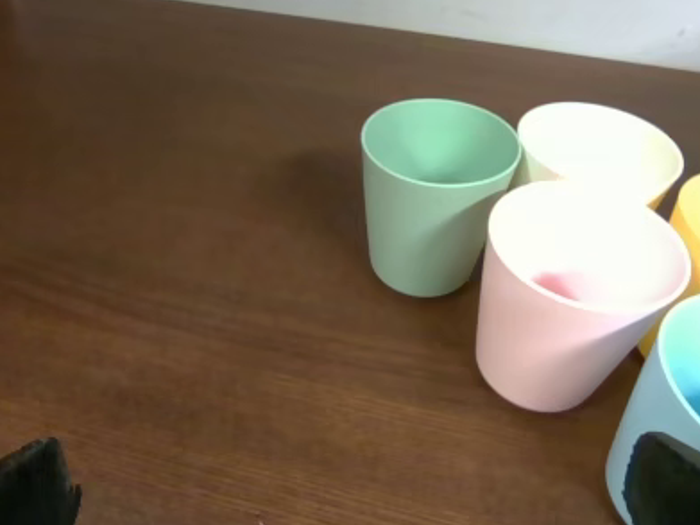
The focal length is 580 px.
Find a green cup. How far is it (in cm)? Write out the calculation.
Location: (439, 144)
Edges: (441, 99), (441, 294)
Size in pixels = 294 - 99 = 195 px
True size: about 10.2 cm
Depth = focal length * true size / size in pixels = 580 * 10.2 / 195 = 30.3 cm
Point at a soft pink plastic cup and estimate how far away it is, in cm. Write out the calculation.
Location: (588, 269)
Edges: (480, 369), (629, 203)
Size in pixels = sqrt((629 - 480)^2 + (369 - 203)^2) = 223 px
True size: about 9.8 cm
Depth = focal length * true size / size in pixels = 580 * 9.8 / 223 = 25.5 cm
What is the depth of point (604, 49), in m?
0.55
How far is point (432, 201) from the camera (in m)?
0.26
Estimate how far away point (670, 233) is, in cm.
23.4
